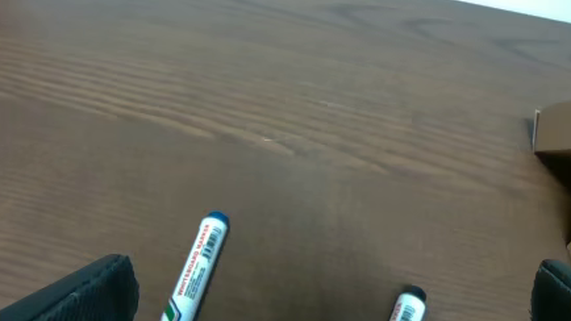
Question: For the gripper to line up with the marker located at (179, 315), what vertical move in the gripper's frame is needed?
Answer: down by 104 mm

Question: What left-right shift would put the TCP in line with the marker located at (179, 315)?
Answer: left by 75 mm

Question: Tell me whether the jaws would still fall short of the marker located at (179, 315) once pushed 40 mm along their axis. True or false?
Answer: true

